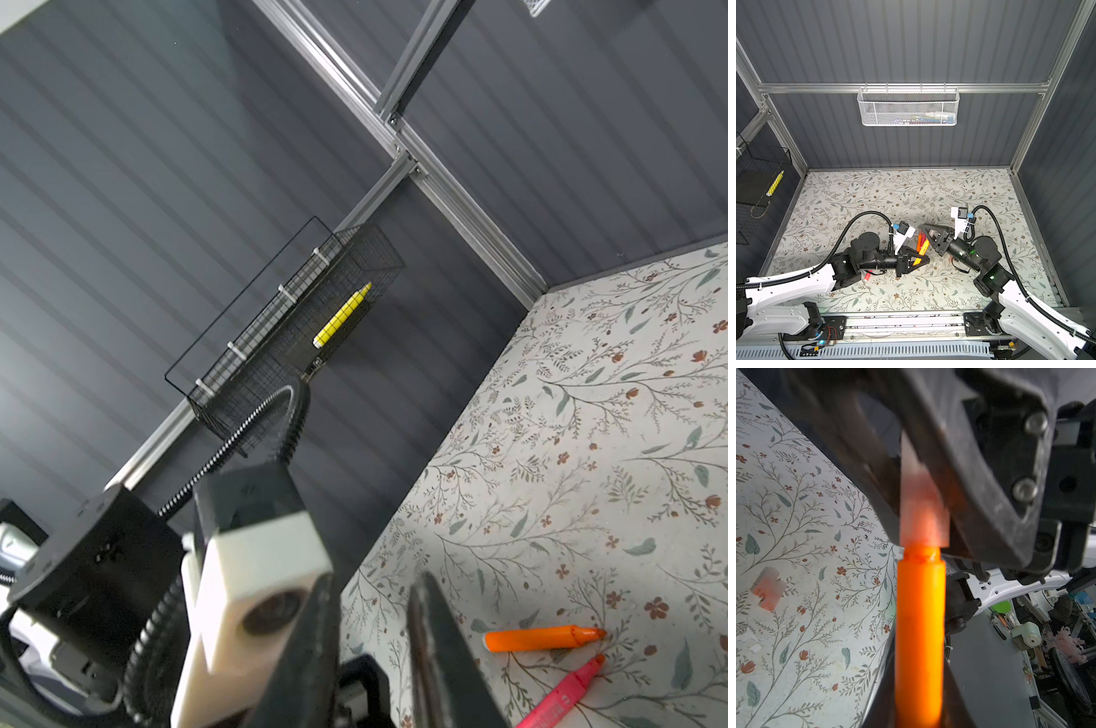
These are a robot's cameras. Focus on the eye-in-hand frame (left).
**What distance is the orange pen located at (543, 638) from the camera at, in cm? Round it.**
Roughly 37 centimeters

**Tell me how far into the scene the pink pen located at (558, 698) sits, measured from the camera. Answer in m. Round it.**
Roughly 0.33 meters

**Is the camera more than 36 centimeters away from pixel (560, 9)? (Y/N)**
Y

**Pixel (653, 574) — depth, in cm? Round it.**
Roughly 35 centimeters

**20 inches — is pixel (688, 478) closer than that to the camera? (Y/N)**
Y

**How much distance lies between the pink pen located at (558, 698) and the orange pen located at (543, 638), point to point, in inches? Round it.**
Roughly 2 inches

